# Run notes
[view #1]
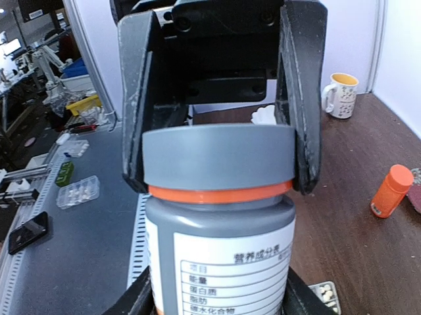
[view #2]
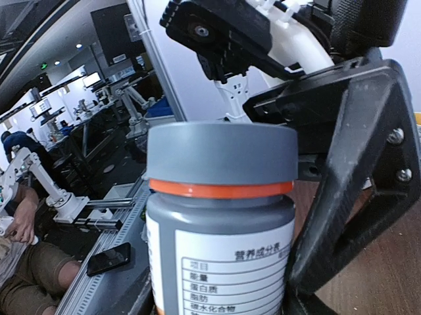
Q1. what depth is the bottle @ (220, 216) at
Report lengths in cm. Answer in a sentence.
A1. It's about 5.3cm away.

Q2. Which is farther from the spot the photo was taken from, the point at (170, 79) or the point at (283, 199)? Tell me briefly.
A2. Looks like the point at (170, 79).

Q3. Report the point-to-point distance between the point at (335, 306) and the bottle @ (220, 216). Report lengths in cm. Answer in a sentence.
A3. They're about 41.0cm apart.

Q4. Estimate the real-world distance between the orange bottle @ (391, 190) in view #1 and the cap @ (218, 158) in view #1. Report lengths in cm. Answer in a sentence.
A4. I'd say 41.2cm.

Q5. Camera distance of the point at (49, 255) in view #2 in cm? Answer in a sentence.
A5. It's 62.4cm away.

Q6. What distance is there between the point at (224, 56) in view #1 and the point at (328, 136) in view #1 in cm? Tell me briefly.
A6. Roughly 53.8cm in a straight line.

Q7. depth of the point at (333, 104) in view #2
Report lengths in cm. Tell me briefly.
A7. About 9.3cm.

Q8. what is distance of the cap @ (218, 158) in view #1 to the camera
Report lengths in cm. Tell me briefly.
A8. 5.3cm or so.

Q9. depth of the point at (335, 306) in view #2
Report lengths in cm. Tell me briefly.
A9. Roughly 29.3cm from the viewpoint.

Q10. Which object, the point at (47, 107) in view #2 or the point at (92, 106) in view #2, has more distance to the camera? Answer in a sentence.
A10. That's the point at (92, 106) in view #2.

